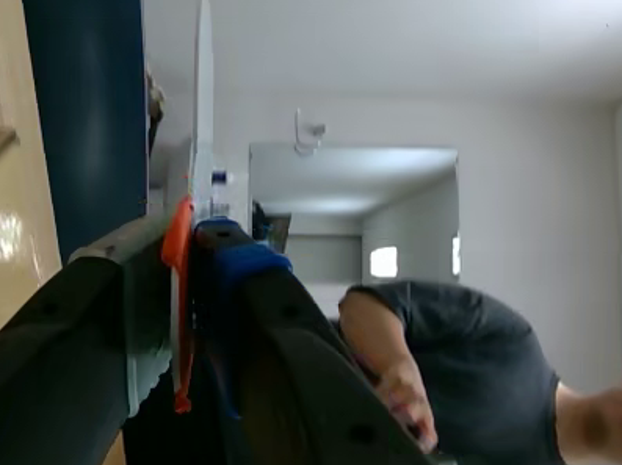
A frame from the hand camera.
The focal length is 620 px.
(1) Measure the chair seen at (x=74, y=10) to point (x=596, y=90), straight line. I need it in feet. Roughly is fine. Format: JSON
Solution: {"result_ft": 9}
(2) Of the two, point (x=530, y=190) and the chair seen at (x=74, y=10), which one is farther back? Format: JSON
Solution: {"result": "point (x=530, y=190)"}
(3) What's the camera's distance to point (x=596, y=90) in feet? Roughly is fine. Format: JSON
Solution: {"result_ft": 9}
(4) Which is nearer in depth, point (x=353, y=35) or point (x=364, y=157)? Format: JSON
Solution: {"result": "point (x=353, y=35)"}
